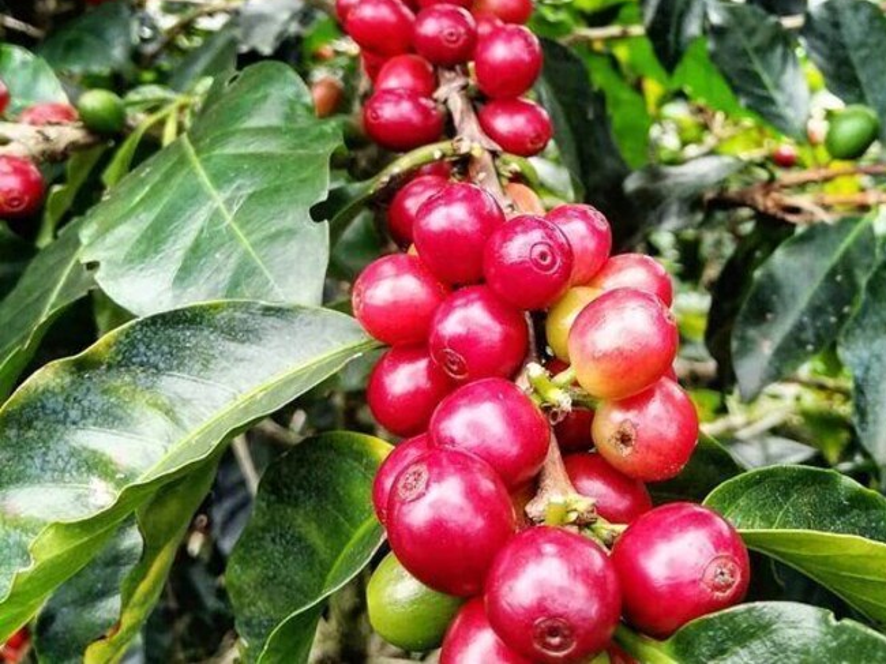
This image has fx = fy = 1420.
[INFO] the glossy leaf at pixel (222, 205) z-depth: 196 millimeters
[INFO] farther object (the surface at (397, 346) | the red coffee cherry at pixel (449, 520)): The surface at (397, 346)
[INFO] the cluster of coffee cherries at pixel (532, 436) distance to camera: 153 millimeters
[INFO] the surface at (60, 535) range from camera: 152 millimeters
